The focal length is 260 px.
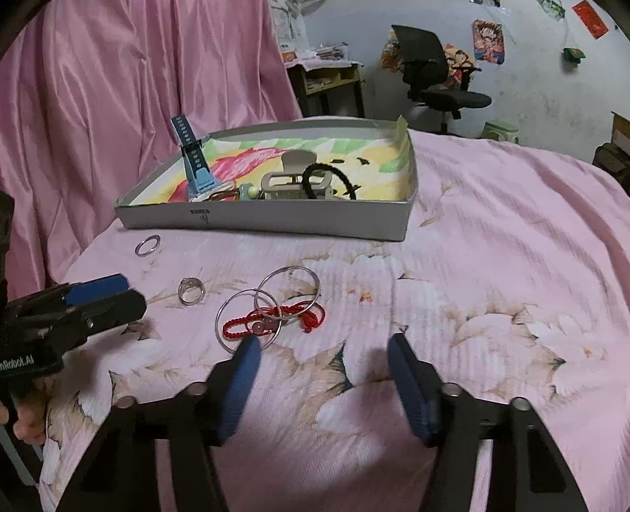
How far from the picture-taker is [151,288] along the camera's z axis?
204 mm

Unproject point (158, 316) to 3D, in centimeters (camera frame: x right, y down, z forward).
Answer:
(-12.7, 4.6, 17.6)

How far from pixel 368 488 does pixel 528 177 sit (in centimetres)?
43.2

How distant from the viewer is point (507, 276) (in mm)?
159

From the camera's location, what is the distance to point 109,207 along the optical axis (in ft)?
1.35

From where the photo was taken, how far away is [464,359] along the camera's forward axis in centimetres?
12.0

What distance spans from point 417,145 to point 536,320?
0.35 meters

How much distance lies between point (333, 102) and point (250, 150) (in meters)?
2.09

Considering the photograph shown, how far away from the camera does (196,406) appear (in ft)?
0.20

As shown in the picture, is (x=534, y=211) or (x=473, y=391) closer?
(x=473, y=391)

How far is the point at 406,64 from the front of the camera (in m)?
1.29

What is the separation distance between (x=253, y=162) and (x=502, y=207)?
0.34 meters

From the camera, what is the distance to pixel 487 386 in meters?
0.10

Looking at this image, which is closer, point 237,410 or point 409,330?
point 237,410

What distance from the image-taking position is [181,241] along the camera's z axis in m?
0.25

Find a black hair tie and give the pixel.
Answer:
[328,178]

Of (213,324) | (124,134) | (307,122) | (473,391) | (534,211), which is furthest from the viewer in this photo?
(124,134)

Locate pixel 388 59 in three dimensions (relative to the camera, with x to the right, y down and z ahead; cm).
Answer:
(60.9, -170.1, 166.8)

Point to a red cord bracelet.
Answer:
[274,323]
